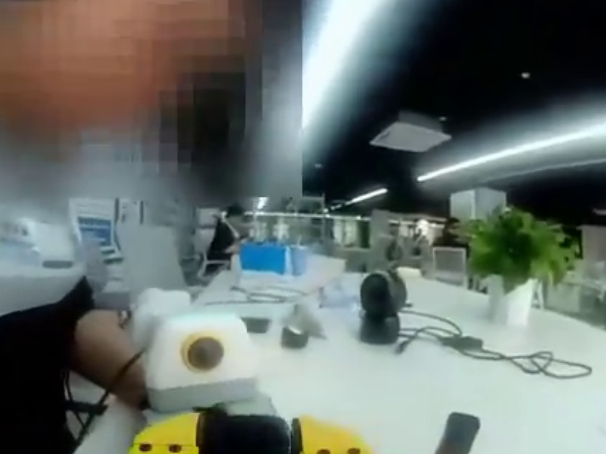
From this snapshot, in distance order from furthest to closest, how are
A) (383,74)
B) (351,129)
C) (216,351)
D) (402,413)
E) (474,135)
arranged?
(351,129), (474,135), (383,74), (402,413), (216,351)

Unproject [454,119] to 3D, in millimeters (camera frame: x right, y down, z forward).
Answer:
(2092, -1524, 3581)

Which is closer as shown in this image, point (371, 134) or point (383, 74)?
point (383, 74)

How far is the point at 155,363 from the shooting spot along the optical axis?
0.158 m

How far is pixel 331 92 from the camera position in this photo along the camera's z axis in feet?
11.648

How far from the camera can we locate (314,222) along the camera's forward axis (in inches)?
233.19

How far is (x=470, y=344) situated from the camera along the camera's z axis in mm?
501

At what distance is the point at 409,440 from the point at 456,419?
0.120 m

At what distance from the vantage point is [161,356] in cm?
15.9

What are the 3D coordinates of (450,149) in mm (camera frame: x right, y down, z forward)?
(2382, -1309, 4345)

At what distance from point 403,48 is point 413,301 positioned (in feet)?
8.551

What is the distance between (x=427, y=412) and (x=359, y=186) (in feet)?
18.947

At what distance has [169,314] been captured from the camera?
18.0cm

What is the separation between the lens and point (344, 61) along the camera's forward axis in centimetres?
288.2

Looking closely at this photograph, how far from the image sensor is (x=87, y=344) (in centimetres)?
27.6

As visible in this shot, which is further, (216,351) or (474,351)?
(474,351)

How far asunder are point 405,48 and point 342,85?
103.7cm

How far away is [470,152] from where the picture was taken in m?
4.263

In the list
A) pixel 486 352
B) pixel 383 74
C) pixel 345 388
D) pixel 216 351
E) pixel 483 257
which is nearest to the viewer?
pixel 216 351

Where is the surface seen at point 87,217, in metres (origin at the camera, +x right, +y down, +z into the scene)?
(-1.828, -0.152, 2.112)

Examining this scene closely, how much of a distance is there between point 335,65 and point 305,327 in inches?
119.16

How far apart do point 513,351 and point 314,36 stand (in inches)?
109.68
